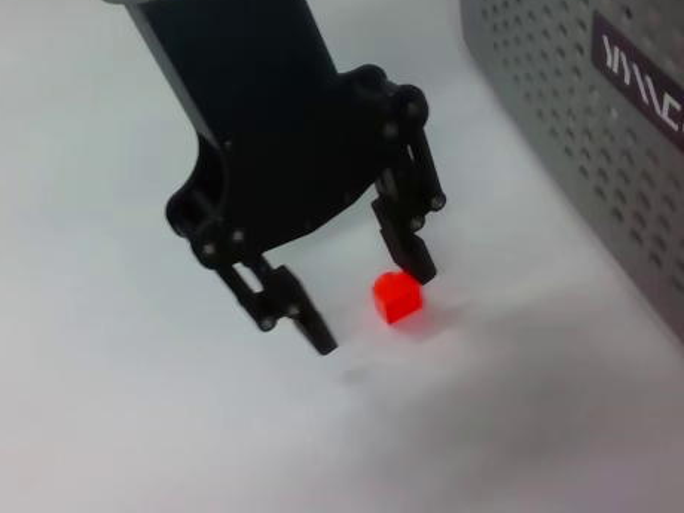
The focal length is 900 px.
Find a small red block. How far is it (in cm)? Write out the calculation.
Pixel: (399, 296)
Opposite edges: (386, 273), (408, 317)
Size in pixels = √((408 − 386)² + (317 − 273)²) = 49 px
Real size ≈ 1.9 cm
Depth = focal length × real size ÷ size in pixels = 900 × 1.9 ÷ 49 = 34.9 cm
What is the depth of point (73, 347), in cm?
37.7
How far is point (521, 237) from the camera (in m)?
0.35
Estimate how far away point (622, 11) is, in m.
0.25
